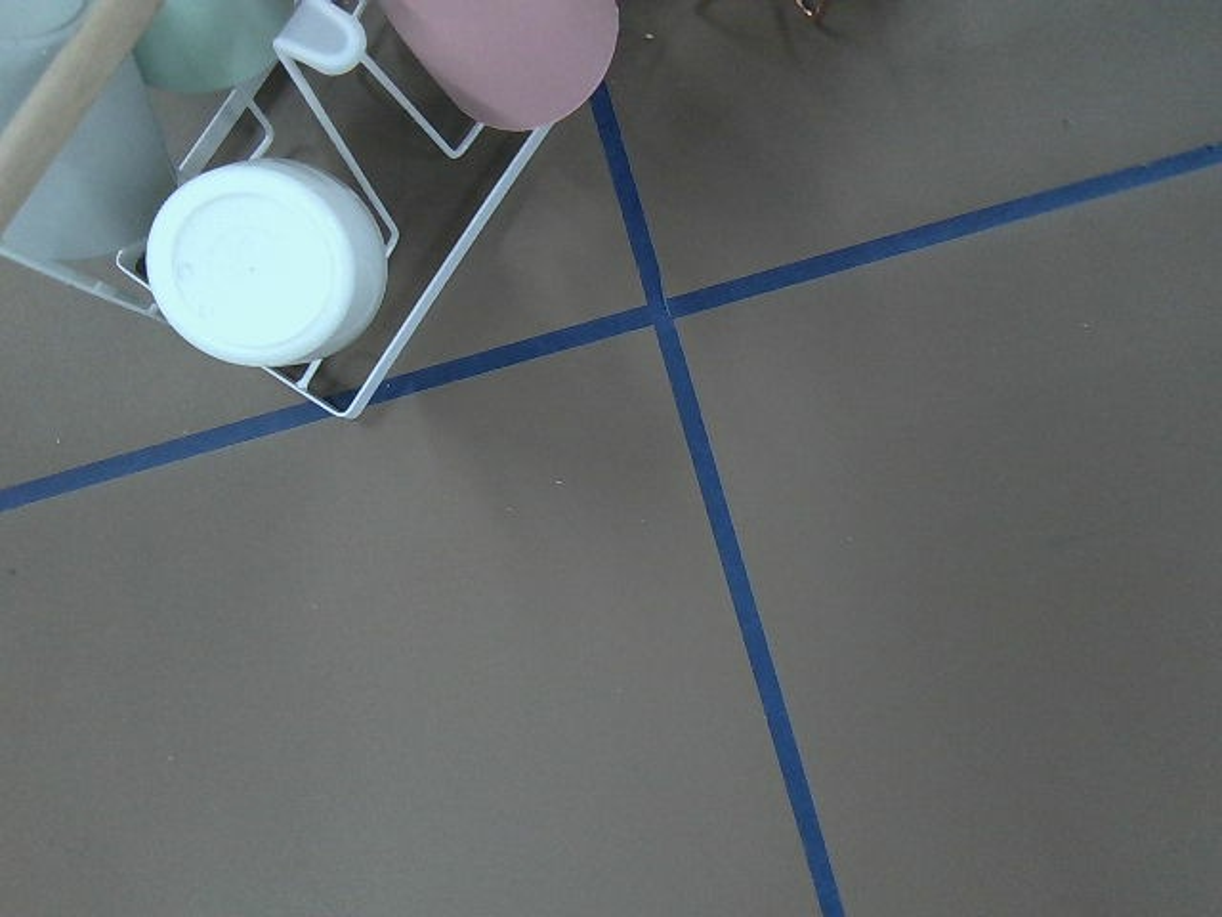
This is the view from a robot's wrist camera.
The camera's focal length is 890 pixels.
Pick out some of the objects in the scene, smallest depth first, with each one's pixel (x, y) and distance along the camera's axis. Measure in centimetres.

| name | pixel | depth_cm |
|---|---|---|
| wooden stick | [48, 117] | 24.7 |
| white cup | [266, 262] | 25.9 |
| white dish rack | [323, 37] | 26.4 |
| green cup | [191, 46] | 30.4 |
| pink cup | [508, 63] | 31.5 |

